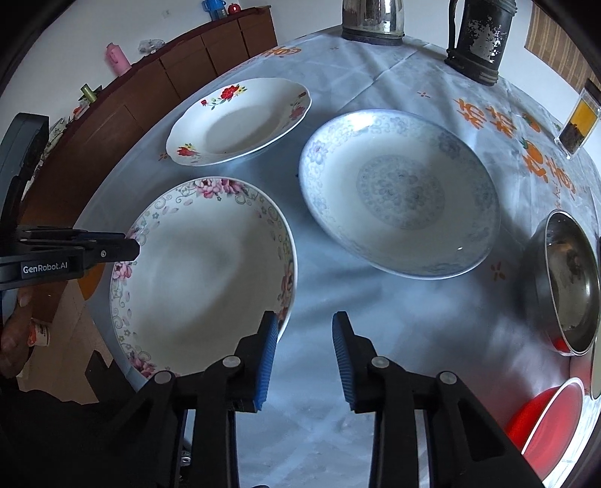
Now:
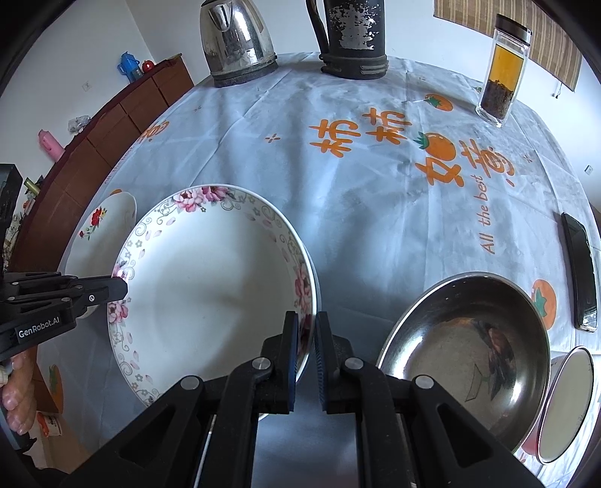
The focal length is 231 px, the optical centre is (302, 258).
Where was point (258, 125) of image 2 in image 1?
[407, 80]
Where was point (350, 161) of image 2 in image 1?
[483, 134]
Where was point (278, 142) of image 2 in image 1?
[429, 99]
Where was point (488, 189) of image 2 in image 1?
[560, 193]
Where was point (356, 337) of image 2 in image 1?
[501, 242]
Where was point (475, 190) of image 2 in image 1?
[553, 189]
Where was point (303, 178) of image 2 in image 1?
[456, 130]
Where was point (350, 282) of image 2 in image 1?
[495, 206]
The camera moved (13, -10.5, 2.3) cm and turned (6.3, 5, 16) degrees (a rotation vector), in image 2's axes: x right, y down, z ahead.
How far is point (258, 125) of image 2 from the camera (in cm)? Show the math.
In image 1: (407, 80)
Lens distortion: too large to triangulate
Estimated depth ≈ 29.0 cm
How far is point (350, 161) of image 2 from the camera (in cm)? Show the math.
In image 1: (483, 134)
Lens distortion: too large to triangulate
Estimated depth ≈ 23.1 cm
